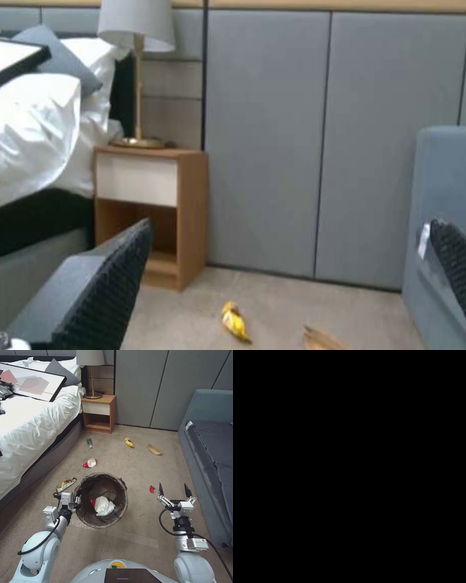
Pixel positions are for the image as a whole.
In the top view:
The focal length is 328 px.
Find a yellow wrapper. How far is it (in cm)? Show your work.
Pixel: (235, 320)
Endpoints: (224, 304), (243, 341)
Size in the image = √((243 - 224)² + (341 - 304)²) = 42 px
True size ≈ 12.8 cm
Distance = focal length · true size / size in the image = 328 · 12.8 / 42 = 100.0 cm
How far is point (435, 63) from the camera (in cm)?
127.2
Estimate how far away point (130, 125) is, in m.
1.464
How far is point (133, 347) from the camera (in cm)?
94.3
